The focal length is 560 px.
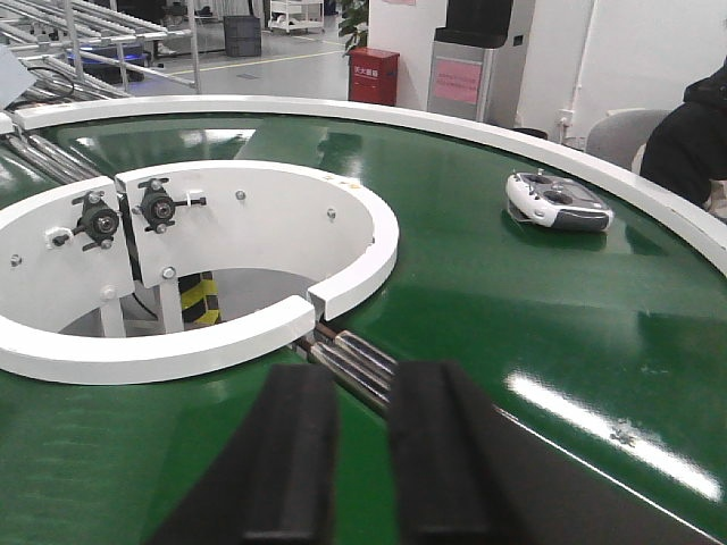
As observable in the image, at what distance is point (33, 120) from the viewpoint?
135.0 cm

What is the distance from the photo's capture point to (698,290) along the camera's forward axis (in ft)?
2.688

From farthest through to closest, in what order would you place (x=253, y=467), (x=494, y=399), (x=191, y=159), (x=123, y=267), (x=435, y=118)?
(x=435, y=118) → (x=191, y=159) → (x=123, y=267) → (x=494, y=399) → (x=253, y=467)

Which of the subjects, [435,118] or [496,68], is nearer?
[435,118]

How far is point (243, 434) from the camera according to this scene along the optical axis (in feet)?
0.311

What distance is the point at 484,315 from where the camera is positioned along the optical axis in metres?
0.745

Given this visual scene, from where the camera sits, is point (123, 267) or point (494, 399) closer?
point (494, 399)

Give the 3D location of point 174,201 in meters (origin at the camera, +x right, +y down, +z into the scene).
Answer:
(-0.353, -0.100, 1.069)

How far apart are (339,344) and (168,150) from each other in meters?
0.801

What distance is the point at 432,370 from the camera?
115mm

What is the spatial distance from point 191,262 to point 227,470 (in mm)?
1111

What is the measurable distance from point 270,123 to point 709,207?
1.048m

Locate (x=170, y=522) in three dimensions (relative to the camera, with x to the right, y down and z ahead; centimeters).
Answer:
(-2.6, 3.7, 7.8)

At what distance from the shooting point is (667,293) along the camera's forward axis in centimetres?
80.7

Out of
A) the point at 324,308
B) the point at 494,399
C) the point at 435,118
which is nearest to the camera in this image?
the point at 494,399

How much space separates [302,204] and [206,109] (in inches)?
24.32

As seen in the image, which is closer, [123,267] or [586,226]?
[586,226]

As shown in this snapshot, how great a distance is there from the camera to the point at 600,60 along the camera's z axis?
3044mm

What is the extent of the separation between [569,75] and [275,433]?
3.441 metres

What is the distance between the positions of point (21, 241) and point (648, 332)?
906 mm

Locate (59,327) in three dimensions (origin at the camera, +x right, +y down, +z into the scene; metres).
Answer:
(-0.505, 0.123, 0.953)

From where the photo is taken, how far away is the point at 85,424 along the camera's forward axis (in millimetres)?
557

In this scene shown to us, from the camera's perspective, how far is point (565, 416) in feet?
1.931
